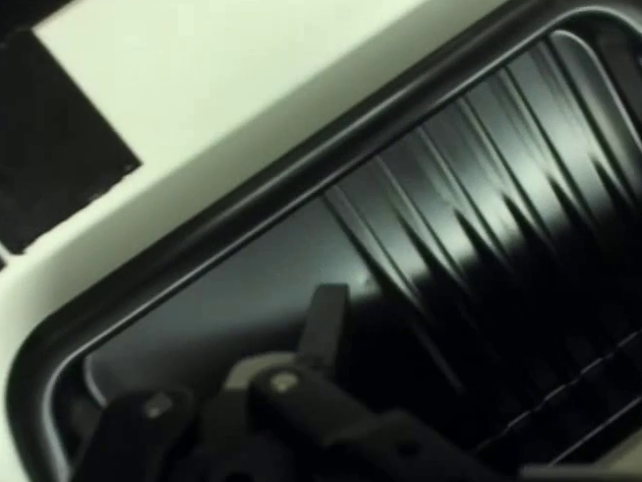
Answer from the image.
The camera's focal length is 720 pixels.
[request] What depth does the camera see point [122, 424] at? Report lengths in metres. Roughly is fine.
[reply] Point [122, 424] sits about 0.11 metres away.
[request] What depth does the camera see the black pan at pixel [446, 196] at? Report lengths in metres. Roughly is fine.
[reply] The black pan at pixel [446, 196] sits about 0.25 metres away.
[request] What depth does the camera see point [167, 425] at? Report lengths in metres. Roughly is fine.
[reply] Point [167, 425] sits about 0.11 metres away.
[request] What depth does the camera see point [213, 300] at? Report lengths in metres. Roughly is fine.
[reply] Point [213, 300] sits about 0.25 metres away.
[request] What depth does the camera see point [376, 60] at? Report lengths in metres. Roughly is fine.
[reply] Point [376, 60] sits about 0.24 metres away.
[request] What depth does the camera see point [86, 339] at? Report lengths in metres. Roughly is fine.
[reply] Point [86, 339] sits about 0.22 metres away.
